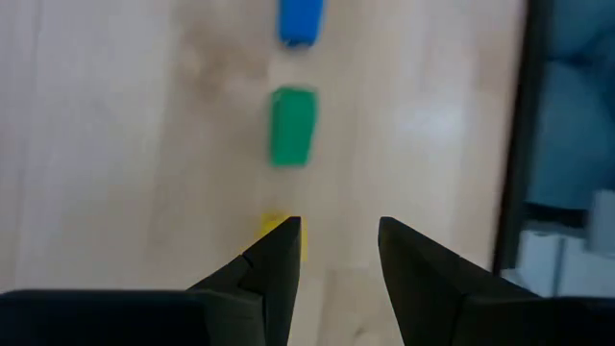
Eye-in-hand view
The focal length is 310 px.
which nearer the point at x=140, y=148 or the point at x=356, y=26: the point at x=140, y=148
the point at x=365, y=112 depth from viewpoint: 190 millimeters
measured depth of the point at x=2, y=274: 124 millimeters
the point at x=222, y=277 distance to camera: 63 millimeters
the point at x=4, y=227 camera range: 123 millimeters
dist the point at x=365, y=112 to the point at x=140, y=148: 124 millimeters
